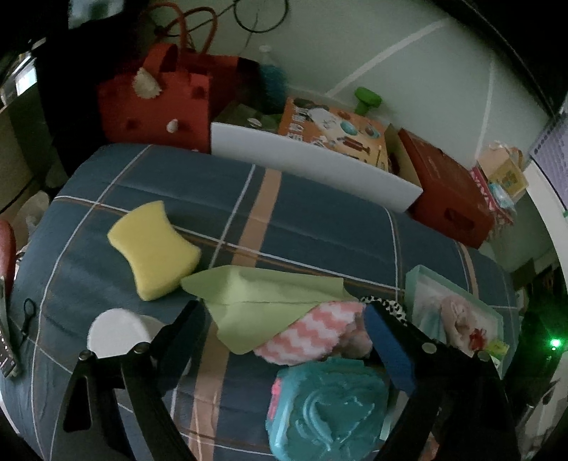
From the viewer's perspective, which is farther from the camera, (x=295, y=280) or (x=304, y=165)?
(x=304, y=165)

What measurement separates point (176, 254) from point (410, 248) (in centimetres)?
32.2

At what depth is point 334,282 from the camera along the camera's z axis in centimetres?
22.9

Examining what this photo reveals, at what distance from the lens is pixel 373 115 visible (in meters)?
0.500

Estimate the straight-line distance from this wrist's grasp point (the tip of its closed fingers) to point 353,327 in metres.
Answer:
0.062

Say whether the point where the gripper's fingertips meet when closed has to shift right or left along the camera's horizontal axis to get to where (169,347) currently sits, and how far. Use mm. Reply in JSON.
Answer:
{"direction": "left", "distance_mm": 45}

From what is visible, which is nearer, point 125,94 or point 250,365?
point 250,365

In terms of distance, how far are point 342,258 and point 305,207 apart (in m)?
0.085

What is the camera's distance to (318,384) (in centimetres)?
11.4

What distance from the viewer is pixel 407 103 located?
0.442 m

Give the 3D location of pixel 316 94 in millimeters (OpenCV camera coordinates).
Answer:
(89, -404, 489)

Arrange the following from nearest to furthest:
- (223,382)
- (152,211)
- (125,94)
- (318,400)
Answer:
(318,400), (223,382), (152,211), (125,94)

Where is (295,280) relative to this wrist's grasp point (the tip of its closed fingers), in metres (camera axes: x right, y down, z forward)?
(0.012, 0.003, 0.088)

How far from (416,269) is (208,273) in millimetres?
252

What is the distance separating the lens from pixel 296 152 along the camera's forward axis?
0.327 metres

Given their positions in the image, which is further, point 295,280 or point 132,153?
point 132,153

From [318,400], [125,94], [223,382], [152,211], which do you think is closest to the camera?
[318,400]

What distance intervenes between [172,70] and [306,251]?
0.364 m

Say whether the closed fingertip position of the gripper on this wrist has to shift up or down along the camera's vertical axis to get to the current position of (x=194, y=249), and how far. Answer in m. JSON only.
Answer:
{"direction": "up", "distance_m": 0.029}

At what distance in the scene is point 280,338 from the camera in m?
0.163

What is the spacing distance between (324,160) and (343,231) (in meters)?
0.126

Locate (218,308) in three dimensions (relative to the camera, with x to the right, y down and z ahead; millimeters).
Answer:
(-61, 62, 194)

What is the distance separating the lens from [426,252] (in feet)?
1.013

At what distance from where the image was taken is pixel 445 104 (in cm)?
39.8

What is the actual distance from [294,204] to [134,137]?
355 millimetres

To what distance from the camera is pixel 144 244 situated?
0.180m

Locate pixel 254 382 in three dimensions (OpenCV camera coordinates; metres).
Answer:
(-0.027, 0.129, 0.172)
